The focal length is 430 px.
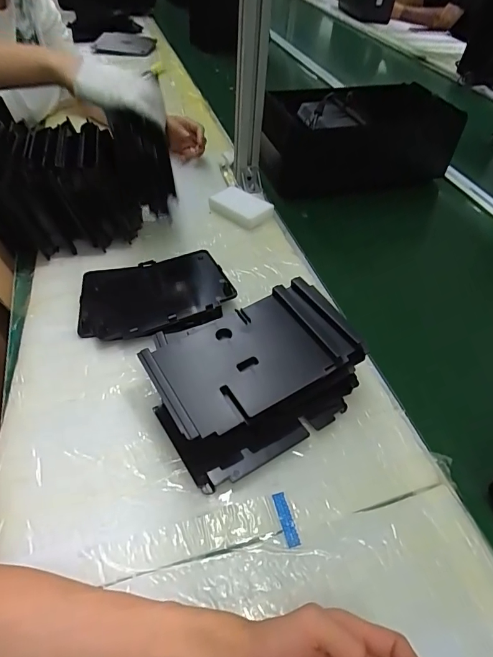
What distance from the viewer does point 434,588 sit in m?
0.358

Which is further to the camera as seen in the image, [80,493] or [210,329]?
[210,329]

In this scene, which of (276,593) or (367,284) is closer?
(276,593)

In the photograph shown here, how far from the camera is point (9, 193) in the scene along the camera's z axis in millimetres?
607

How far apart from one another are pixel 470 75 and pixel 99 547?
1.534 metres

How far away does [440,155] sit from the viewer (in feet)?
2.734

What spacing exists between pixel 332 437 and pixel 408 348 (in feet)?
1.844

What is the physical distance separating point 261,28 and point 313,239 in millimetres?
390

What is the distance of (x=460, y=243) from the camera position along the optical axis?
34.82 inches

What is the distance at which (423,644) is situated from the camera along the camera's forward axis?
0.335m

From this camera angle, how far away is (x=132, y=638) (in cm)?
29.9

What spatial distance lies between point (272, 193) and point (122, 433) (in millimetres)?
578

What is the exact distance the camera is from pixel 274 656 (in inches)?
10.88

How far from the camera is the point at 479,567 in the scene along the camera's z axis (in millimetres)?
369

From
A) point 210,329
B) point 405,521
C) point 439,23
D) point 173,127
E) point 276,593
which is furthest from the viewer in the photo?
point 439,23

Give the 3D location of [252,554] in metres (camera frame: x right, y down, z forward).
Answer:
(0.005, 0.201, 0.379)

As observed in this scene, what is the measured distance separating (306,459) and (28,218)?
1.708 feet

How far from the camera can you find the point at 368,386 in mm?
482

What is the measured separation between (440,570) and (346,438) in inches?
5.54

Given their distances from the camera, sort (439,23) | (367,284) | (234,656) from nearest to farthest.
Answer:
(234,656) → (367,284) → (439,23)

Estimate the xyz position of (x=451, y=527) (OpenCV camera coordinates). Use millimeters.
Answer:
(189, 184, 394)

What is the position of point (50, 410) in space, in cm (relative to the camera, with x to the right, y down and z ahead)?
(-22.0, 9.3, 48.0)

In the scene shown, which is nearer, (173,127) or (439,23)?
(173,127)
